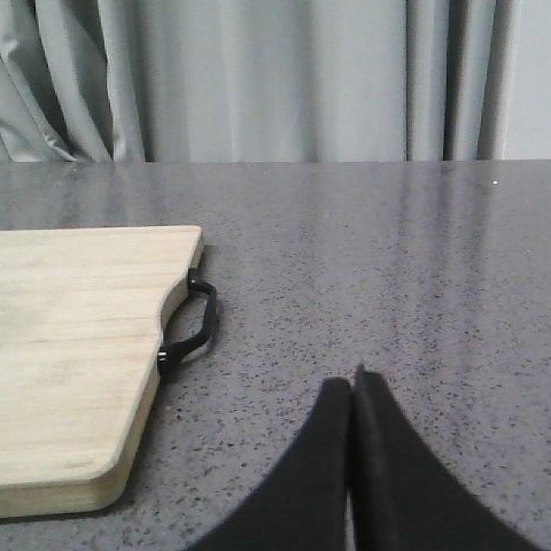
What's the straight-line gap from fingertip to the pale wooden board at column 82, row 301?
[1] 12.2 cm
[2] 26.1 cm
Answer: 2
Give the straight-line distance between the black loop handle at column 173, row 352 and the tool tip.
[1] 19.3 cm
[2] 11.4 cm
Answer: 1
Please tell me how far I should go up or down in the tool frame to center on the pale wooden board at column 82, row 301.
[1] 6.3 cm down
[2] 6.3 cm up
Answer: 1
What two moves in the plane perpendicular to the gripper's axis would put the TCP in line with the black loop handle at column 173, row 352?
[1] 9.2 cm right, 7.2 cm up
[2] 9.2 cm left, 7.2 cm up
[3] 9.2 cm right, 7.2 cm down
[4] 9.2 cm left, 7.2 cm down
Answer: 4
